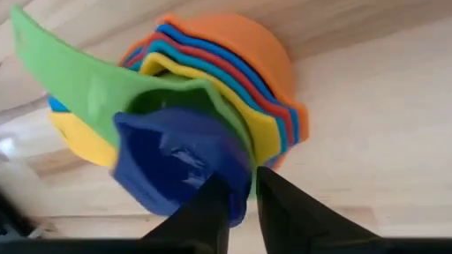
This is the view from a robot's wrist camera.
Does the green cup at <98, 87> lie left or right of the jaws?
left
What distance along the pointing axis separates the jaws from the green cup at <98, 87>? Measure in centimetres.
1.9 cm
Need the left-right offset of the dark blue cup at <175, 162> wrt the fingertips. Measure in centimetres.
2.8 cm left
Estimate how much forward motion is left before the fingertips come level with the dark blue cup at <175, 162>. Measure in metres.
0.005 m
